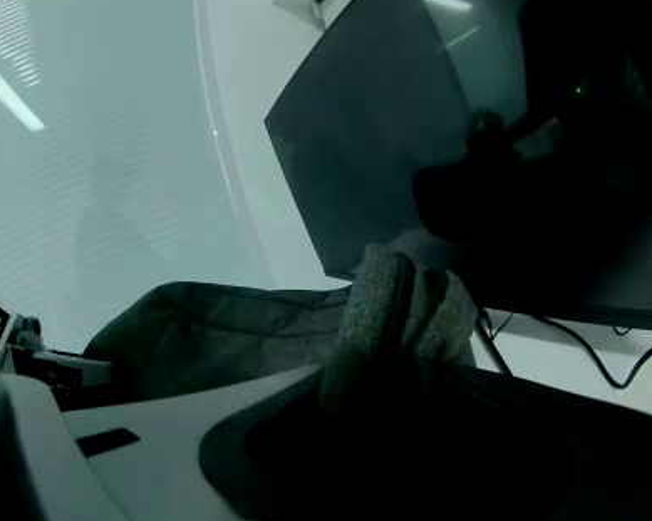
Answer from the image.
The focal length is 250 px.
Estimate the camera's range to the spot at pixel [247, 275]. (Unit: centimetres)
73.7
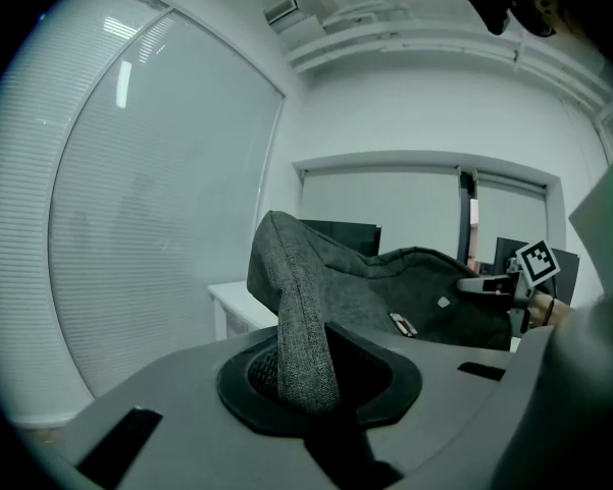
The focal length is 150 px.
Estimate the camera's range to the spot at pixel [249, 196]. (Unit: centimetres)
103.4
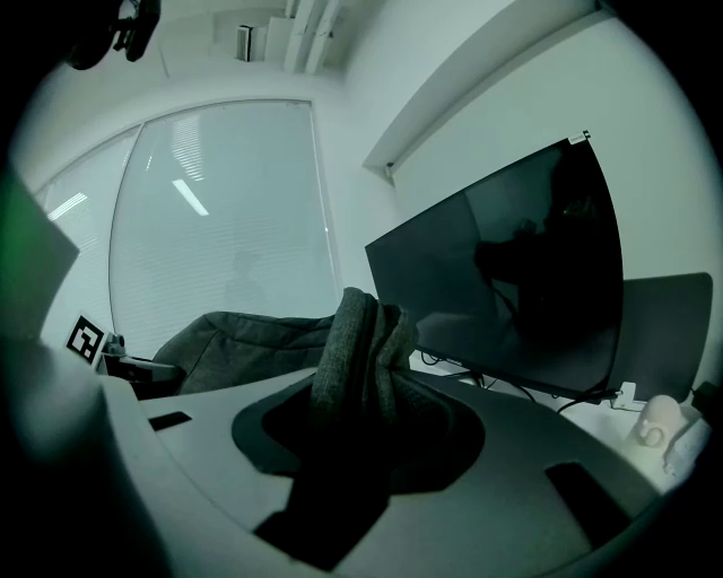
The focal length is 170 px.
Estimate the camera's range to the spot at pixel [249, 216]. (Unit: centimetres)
67.5
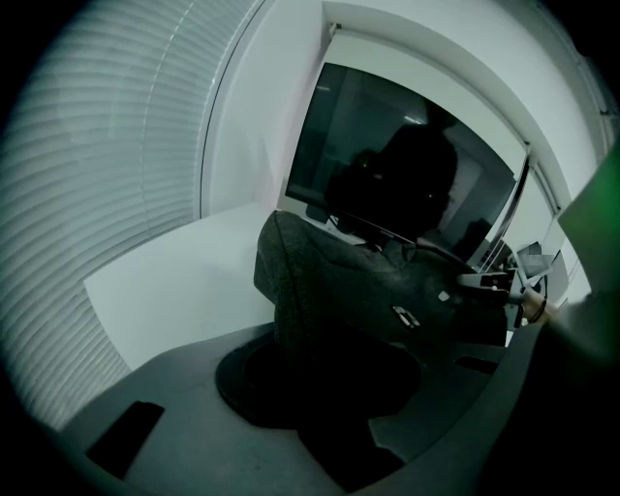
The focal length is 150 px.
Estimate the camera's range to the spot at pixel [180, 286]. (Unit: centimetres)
19.7
